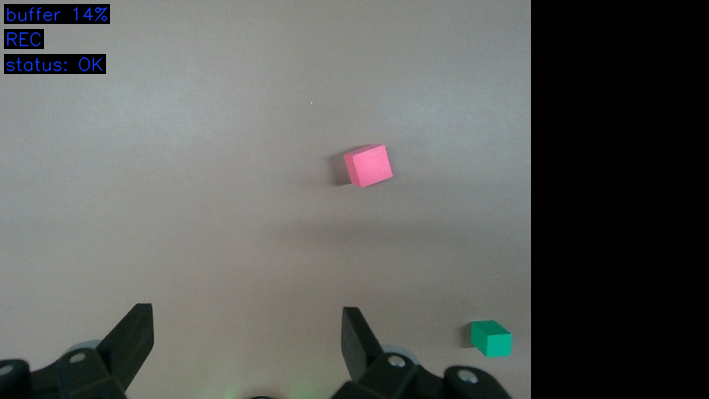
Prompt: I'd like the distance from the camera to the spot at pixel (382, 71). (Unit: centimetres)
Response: 58.9

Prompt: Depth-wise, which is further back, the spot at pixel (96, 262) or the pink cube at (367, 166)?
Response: spot at pixel (96, 262)

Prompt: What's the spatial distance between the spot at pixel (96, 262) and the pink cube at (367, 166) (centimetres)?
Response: 55.8

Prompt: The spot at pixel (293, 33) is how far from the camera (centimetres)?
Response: 57.4

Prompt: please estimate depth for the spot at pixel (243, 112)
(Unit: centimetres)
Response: 59.7

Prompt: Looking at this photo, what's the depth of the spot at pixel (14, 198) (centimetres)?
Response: 61.6

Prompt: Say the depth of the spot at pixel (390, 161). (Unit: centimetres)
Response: 62.0

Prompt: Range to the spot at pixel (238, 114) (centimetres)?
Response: 59.8

